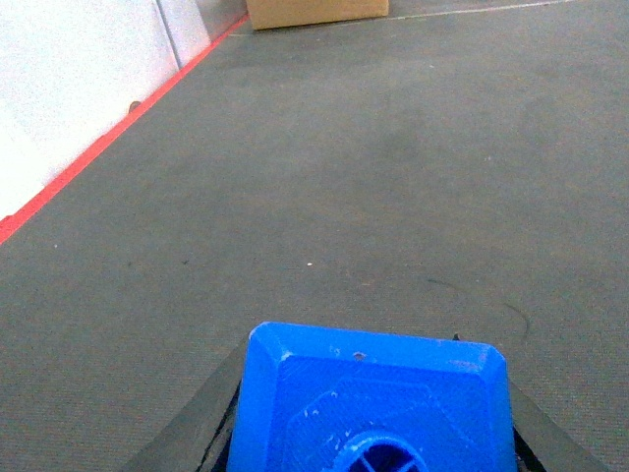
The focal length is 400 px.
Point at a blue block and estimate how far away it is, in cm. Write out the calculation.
Position in the image: (373, 393)
Edge pixels: (240, 396), (509, 396)
Size in pixels = 509 - 240 = 269 px
True size ≈ 4.7 cm
Depth = focal length * true size / size in pixels = 400 * 4.7 / 269 = 7.0 cm
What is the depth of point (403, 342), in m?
0.072
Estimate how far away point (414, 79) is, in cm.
80.6
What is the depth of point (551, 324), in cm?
32.4
